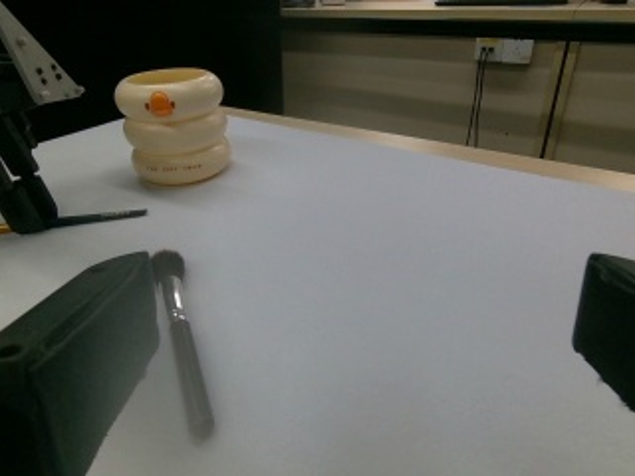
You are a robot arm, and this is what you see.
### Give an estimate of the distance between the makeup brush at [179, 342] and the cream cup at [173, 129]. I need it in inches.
9.3

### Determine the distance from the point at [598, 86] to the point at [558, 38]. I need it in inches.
17.4

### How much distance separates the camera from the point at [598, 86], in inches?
50.5

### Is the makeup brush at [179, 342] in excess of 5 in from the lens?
Yes.

